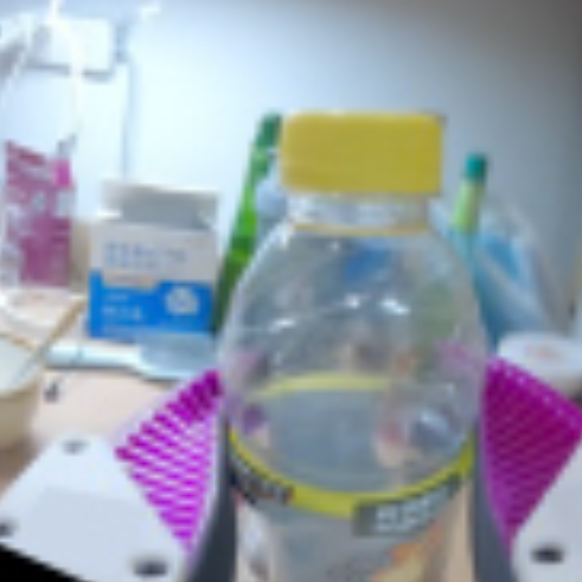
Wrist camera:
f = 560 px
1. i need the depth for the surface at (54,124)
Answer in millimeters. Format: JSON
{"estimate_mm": 757}
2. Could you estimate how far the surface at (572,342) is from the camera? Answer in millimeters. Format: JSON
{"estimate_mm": 498}
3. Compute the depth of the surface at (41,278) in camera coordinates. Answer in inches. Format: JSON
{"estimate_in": 24.6}
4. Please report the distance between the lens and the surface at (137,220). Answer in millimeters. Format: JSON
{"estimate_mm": 530}
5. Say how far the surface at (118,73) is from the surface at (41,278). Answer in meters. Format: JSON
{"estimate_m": 0.318}
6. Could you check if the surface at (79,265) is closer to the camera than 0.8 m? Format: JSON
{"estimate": true}
